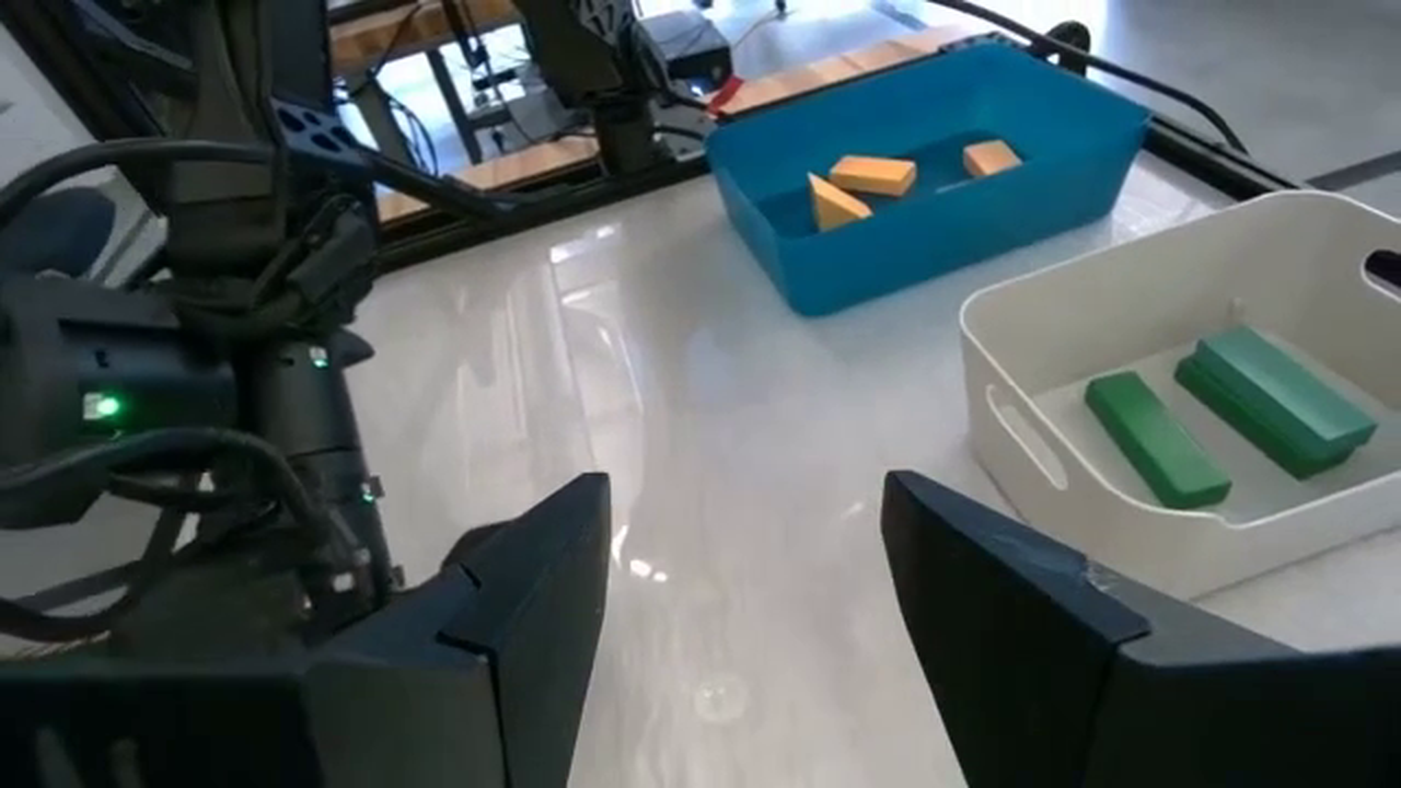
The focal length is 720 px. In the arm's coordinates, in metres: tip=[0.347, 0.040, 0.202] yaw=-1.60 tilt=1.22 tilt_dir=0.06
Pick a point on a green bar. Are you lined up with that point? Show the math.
Green bar: at (1316, 419)
Spot straight below the gripper: below the image
Offset right in the image ≈ 0.222 m
Offset up in the image ≈ 0.151 m
Image right, in the arm's axes = (cos(yaw), sin(yaw)) = (cos(-1.60), sin(-1.60)) = (-0.029, -1.000)
Image up, in the arm's axes = (-sin(yaw), cos(yaw)) = (1.000, -0.029)
Move = offset right * image right + offset up * image up = 0.222 * (-0.029, -1.000) + 0.151 * (1.000, -0.029) = (0.145, -0.226) m
Target = tip + move = (0.347, 0.040) + (0.145, -0.226) = (0.492, -0.186) m
Length of the move = sqrt(0.145^2 + (-0.226)^2) = 0.269 m
Lined up (within 0.02 m)? 0.269 >= 0.02, so no
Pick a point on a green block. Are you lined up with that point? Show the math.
Green block: at (1178, 471)
Spot straight below the gripper: below the image
Offset right in the image ≈ 0.162 m
Offset up in the image ≈ 0.139 m
Image right, in the arm's axes = (cos(yaw), sin(yaw)) = (cos(-1.60), sin(-1.60)) = (-0.029, -1.000)
Image up, in the arm's axes = (-sin(yaw), cos(yaw)) = (1.000, -0.029)
Move = offset right * image right + offset up * image up = 0.162 * (-0.029, -1.000) + 0.139 * (1.000, -0.029) = (0.134, -0.166) m
Target = tip + move = (0.347, 0.040) + (0.134, -0.166) = (0.481, -0.126) m
Length of the move = sqrt(0.134^2 + (-0.166)^2) = 0.213 m
Lined up (within 0.02 m)? 0.213 >= 0.02, so no
